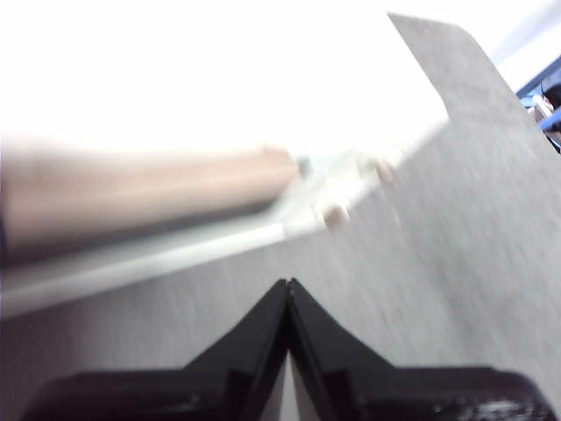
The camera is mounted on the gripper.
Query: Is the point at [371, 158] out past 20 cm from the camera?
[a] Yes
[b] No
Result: a
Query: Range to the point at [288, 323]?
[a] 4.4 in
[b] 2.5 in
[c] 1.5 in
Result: a
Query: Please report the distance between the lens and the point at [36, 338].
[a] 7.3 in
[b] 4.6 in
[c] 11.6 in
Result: c
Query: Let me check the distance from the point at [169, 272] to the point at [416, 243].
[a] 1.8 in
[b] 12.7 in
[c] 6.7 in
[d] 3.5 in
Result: b
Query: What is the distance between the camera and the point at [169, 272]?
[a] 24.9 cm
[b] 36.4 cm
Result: b
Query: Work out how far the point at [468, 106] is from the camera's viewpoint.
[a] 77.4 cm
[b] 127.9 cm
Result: a
